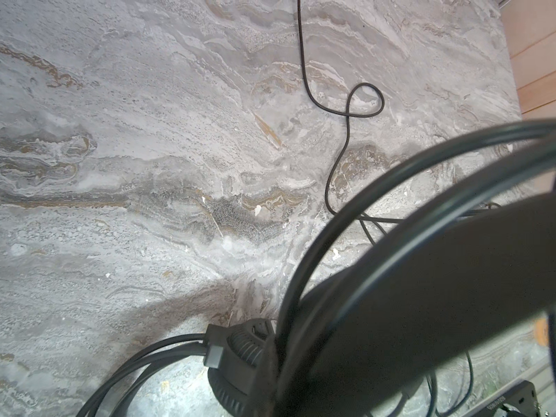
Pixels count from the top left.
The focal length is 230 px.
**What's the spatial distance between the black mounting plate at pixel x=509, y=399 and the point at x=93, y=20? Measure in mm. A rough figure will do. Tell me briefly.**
Estimated: 746 mm.

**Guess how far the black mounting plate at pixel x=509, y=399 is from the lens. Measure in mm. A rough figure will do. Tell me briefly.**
Depth: 365 mm.

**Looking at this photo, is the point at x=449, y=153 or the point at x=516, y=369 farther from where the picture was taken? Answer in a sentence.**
The point at x=516, y=369 sits farther back.

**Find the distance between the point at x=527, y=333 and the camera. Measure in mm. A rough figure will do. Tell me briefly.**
Roughly 421 mm.

